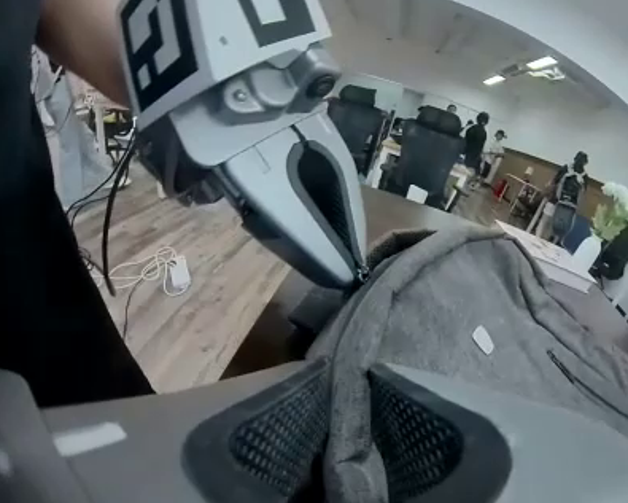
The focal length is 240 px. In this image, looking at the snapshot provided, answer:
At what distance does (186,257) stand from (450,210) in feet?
5.89

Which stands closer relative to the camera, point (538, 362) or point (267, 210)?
point (267, 210)

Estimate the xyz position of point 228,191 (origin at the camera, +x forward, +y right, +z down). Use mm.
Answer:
(104, -38, -26)

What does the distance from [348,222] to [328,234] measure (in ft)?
0.07

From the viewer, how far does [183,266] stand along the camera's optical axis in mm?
1310

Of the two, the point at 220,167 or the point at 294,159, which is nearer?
the point at 220,167

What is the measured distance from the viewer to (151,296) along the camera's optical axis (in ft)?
3.69

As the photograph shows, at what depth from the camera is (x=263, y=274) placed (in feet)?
4.55

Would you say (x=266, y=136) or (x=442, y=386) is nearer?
(x=442, y=386)

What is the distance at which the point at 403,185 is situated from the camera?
5.621 feet

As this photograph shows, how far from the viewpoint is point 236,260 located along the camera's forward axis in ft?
4.75

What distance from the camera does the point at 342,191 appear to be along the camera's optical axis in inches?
5.66

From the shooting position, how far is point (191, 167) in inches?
3.90

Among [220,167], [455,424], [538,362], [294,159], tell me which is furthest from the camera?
[538,362]

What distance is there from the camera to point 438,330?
0.15m

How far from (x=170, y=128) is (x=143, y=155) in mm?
33

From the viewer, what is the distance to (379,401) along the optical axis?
87mm

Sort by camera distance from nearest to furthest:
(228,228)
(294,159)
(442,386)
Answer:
(442,386), (294,159), (228,228)

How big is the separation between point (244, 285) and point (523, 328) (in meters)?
1.27

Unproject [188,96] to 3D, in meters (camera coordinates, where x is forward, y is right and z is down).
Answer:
(0.070, -0.044, -0.051)

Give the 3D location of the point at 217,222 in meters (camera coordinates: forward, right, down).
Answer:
(1.737, -0.715, -0.212)

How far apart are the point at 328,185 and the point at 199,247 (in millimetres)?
1524

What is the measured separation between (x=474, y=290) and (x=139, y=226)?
1.95 metres
